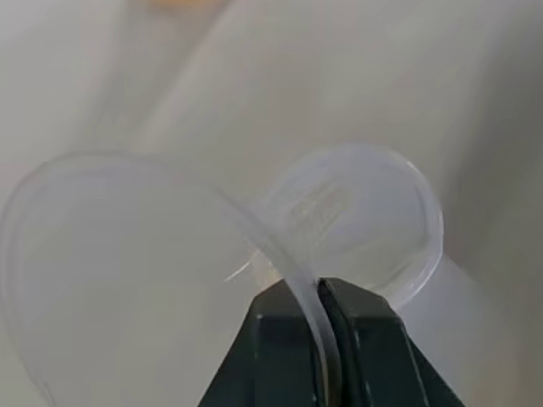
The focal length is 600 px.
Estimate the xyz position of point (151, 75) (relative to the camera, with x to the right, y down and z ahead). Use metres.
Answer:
(-0.084, -0.089, 0.432)

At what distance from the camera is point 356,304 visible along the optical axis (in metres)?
0.08

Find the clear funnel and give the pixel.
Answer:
(107,305)

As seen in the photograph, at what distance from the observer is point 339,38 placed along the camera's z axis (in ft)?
1.26

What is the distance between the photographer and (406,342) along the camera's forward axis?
0.07 m

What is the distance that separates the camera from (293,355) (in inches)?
2.66

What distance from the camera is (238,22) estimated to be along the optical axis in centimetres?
43.0

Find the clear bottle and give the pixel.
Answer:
(366, 221)

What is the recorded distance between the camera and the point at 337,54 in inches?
14.78

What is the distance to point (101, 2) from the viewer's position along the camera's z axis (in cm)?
50.9

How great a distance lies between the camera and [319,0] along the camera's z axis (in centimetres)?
41.1
